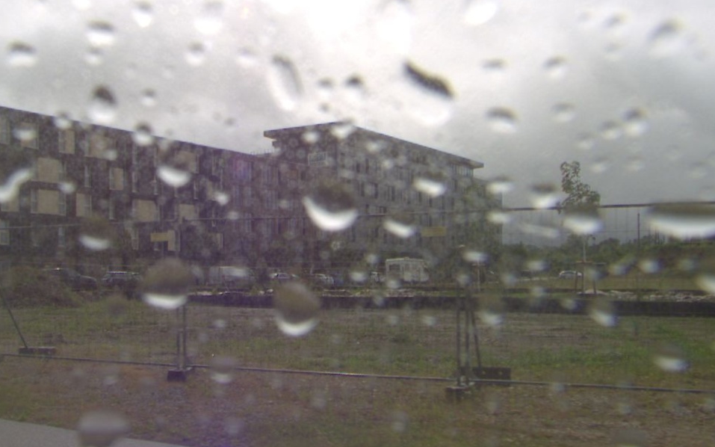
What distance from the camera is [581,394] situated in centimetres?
881

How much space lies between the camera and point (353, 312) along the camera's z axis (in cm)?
2723

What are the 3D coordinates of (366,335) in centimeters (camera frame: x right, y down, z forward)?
(17, 249, 1707)

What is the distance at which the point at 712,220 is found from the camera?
7891 mm

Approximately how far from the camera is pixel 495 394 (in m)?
8.47

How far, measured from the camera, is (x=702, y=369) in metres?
11.1

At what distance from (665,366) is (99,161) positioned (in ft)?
229

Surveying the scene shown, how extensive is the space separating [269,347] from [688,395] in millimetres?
8145

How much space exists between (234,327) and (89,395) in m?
12.3

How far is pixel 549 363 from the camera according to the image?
12315 millimetres

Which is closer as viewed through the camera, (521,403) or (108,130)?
(521,403)

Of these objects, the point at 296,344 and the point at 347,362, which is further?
the point at 296,344

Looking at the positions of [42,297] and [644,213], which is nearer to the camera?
[644,213]

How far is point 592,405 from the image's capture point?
7.94 m

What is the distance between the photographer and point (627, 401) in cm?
833

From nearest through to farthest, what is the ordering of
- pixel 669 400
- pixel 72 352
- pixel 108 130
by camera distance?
1. pixel 669 400
2. pixel 72 352
3. pixel 108 130

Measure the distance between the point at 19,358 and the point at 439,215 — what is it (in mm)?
6961

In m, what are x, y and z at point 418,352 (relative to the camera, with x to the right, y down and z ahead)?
(1.13, 2.42, 14.61)

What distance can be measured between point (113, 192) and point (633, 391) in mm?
71636

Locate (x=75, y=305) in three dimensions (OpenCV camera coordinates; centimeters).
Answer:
(-1191, 330, 2955)

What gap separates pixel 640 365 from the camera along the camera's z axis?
37.5ft

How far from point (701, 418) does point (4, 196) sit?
219 ft

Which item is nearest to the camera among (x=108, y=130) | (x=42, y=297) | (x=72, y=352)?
(x=72, y=352)
